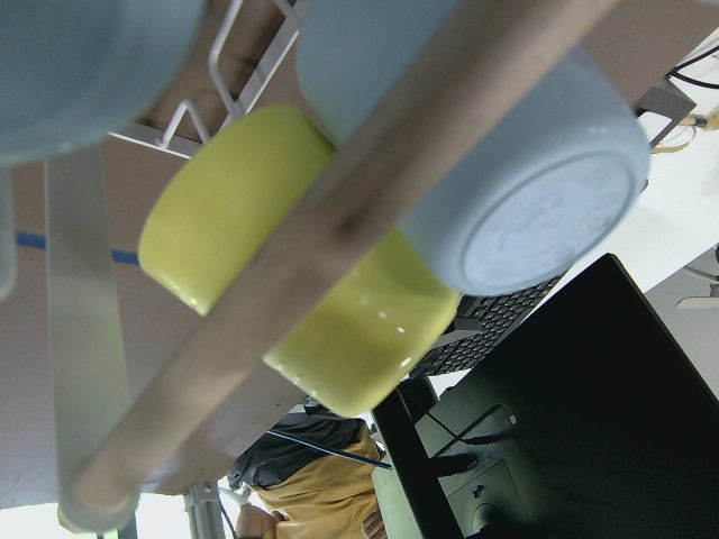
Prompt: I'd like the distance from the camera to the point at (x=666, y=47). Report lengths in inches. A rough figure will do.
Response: 13 in or so.

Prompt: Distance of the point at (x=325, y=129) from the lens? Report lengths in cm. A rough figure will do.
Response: About 16 cm from the camera.

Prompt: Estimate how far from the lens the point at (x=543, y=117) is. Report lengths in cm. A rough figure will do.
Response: The camera is 10 cm from the point at (x=543, y=117).

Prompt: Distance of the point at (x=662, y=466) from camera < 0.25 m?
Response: No

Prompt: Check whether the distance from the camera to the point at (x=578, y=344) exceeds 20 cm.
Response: Yes

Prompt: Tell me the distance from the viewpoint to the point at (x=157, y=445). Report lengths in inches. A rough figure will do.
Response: I'd estimate 4 in.

